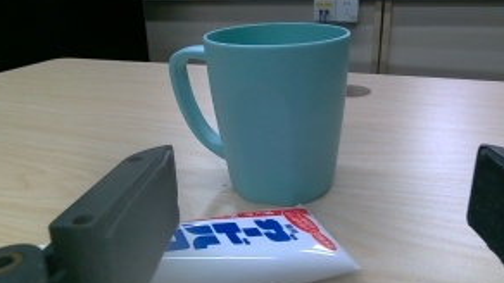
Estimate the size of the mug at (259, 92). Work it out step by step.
Physical span ≈ 12.0 cm
Endpoints: (259, 25), (259, 201)
Apparent span = 201 - 25 = 176 px
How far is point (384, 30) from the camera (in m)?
1.40
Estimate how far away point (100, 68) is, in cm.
59.7
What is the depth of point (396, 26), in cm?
138.7
